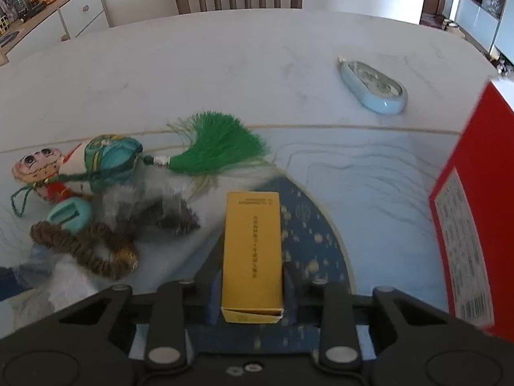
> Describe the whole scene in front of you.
I'm looking across a pale, marble-look table with a blue patterned area. A small yellow box stands near my gripper, with a green tassel ornament, a brown hair tie and some clear plastic to the left. A light blue oval gadget lies farther back, and part of a red box shows on the right.
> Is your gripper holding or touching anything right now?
The yellow box is between my gripper's jaws, but I can't tell for sure whether they're touching it.
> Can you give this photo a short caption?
Small items on a marble-look table
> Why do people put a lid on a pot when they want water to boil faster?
A lid traps heat and steam, so the water warms up more quickly.
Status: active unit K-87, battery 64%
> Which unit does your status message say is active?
The active unit is K-87.
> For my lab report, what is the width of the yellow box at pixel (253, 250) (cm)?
2.7
